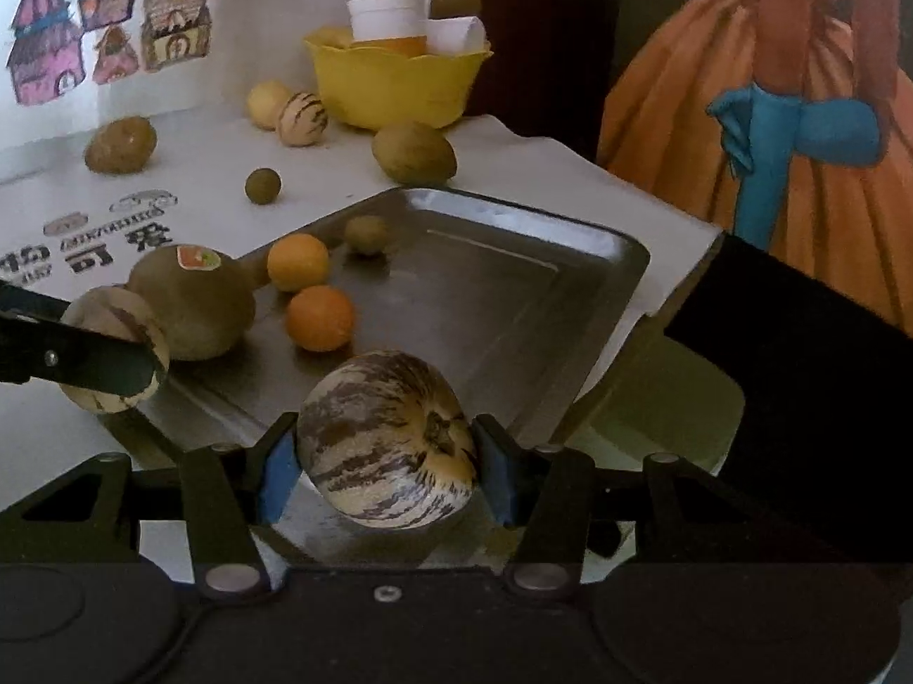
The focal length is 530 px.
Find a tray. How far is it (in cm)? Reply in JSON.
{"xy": [505, 295], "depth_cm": 30.1}
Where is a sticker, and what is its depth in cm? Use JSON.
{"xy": [176, 16], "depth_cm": 45.4}
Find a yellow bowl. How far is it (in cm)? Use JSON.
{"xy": [368, 86], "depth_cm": 49.7}
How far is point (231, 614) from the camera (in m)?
0.048
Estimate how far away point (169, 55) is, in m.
0.471
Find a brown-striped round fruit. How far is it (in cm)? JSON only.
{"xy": [383, 438], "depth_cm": 11.8}
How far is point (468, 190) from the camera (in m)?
0.441
